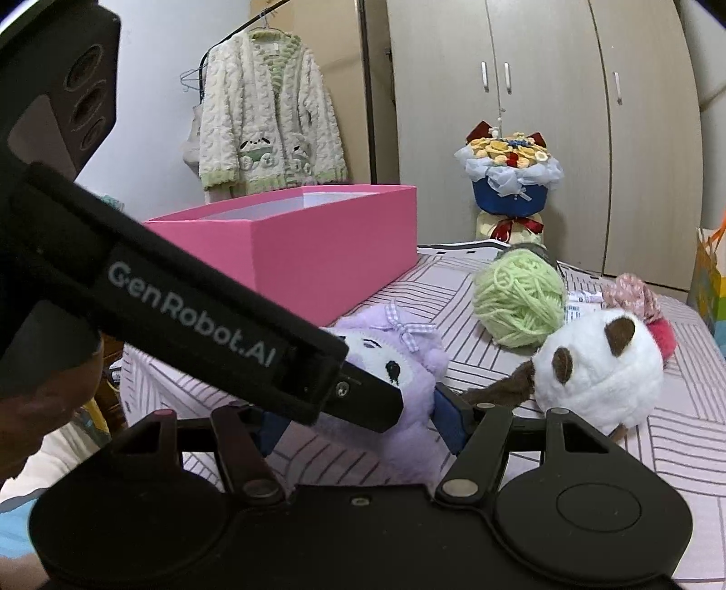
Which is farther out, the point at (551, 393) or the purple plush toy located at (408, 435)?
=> The point at (551, 393)
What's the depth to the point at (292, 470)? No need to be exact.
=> 6 inches
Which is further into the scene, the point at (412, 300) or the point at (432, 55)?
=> The point at (432, 55)
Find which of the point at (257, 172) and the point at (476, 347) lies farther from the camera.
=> The point at (257, 172)
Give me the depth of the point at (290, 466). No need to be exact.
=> 6 inches
